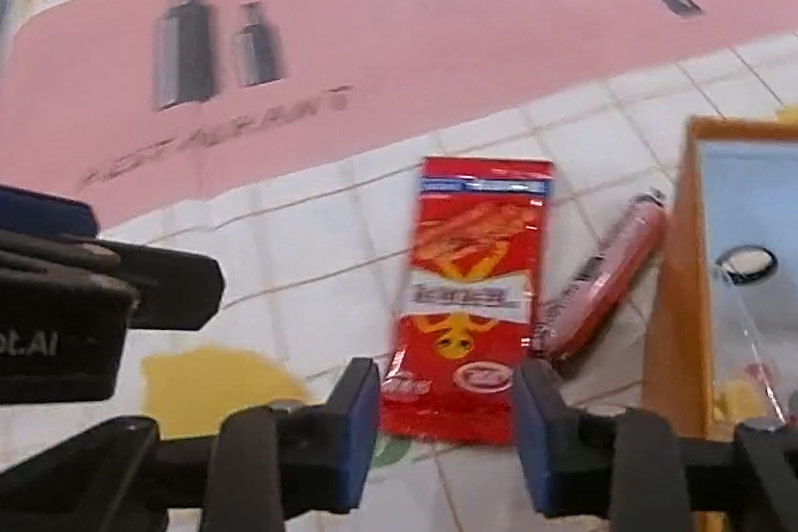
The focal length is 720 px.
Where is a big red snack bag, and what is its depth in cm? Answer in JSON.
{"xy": [472, 287], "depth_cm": 29.6}
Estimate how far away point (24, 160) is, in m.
0.40
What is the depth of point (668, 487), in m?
0.07
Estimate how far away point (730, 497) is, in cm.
8.3
